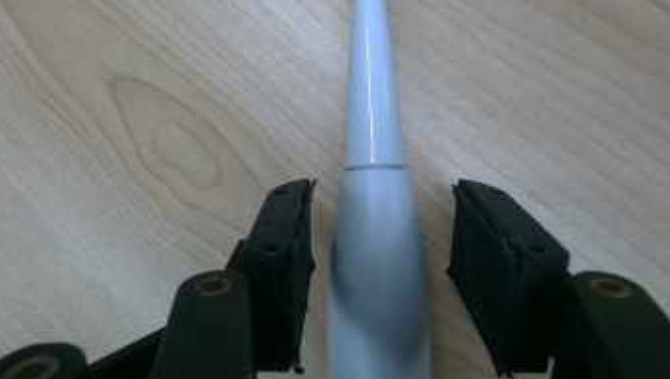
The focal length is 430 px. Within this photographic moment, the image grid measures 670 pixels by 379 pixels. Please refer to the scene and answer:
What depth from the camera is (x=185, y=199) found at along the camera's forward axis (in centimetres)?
12.4

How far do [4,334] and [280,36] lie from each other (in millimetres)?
119

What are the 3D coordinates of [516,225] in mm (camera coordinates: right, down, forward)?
(32, 6, 76)

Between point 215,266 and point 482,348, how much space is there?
0.076m

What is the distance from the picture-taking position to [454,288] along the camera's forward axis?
0.374 ft

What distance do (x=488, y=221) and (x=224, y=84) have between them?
83 millimetres

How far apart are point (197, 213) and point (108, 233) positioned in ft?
0.091

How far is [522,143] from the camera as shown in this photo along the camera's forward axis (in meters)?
0.113

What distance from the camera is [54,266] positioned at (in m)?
0.128

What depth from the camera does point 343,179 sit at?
9.1 cm

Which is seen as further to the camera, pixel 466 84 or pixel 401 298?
pixel 466 84

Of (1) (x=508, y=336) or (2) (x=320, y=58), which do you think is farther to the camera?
(2) (x=320, y=58)

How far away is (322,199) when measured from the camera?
11.9 centimetres

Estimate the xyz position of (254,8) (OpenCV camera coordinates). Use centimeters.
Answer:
(-2.3, -5.2, 12.4)

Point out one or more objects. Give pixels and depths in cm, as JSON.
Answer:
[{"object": "white electric toothbrush", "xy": [377, 247], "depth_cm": 8.4}]

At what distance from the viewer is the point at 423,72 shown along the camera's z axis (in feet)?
0.385

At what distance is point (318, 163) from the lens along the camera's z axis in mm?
120
